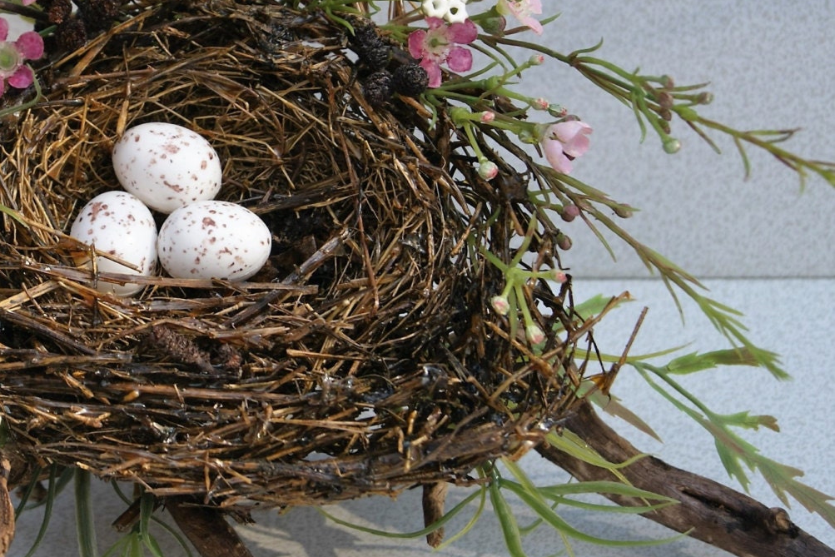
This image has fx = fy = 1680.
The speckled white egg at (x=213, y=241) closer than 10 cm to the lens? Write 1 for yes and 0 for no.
0
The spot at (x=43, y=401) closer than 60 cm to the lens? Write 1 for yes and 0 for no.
1
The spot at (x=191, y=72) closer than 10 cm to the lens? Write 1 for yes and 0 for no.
0
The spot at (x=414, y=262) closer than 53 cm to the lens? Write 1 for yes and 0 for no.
1
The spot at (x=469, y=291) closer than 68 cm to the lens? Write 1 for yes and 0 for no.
1
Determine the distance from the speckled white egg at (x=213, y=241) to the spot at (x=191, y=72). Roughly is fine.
3 cm
